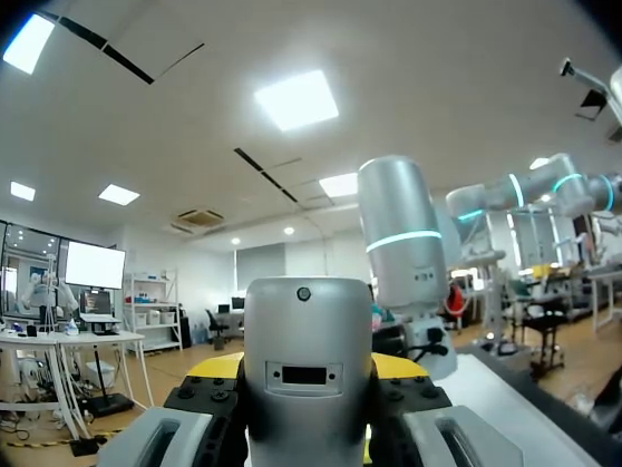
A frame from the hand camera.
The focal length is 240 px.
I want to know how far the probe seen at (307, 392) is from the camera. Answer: 0.07 metres
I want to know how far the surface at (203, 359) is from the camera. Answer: 3.33 metres
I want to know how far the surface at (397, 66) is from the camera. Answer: 1.50 metres
